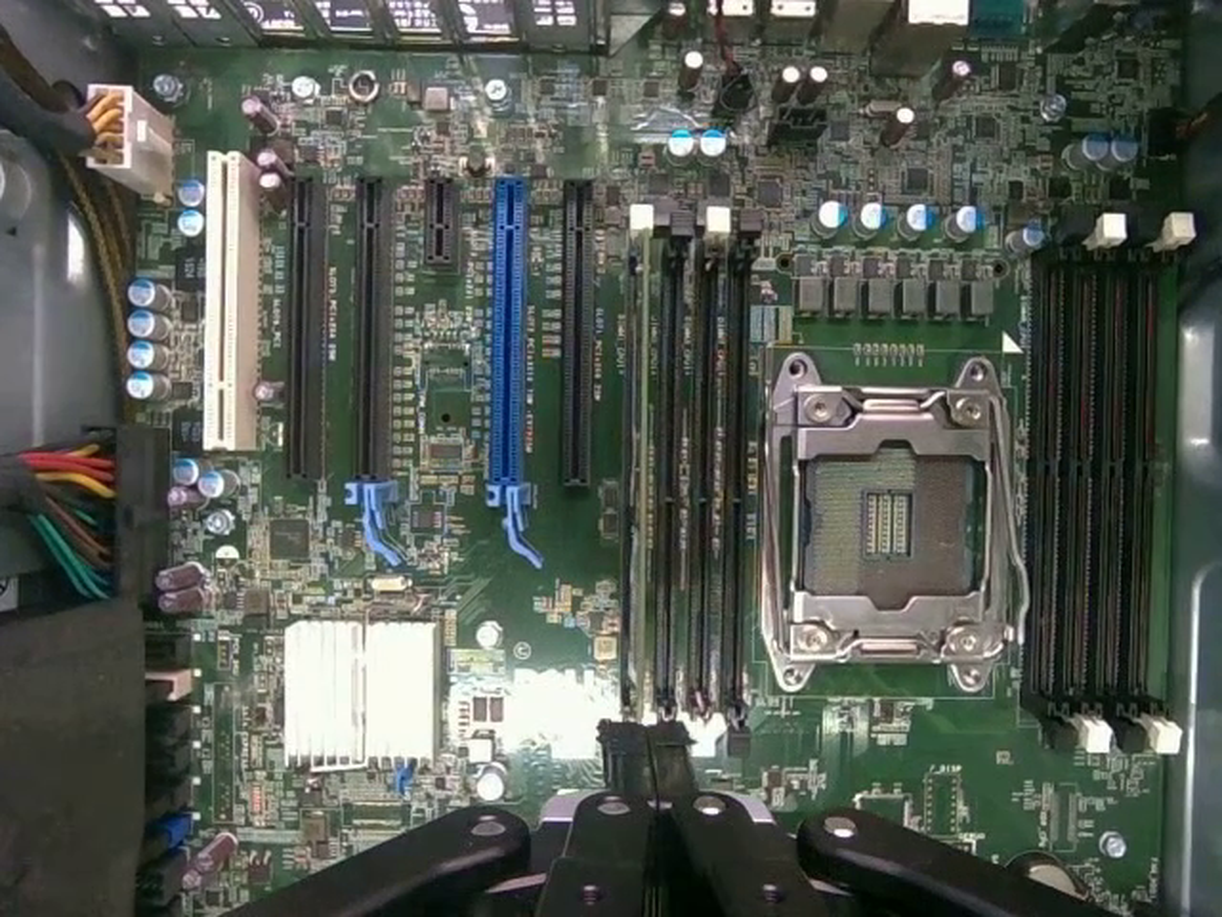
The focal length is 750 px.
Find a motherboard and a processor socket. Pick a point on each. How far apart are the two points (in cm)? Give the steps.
Motherboard: at (707, 377), depth: about 23.0 cm
Processor socket: at (892, 562), depth: about 22.9 cm
Offset across the image: about 8.0 cm
Depth offset = 23.0 - 22.9 = 0.1 cm
Distance = sqrt(offset across the image^2 + depth offset^2) = sqrt(8.0^2 + 0.1^2) = 8.0 cm
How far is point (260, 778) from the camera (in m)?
0.231
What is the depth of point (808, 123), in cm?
22.1
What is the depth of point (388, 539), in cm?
23.0
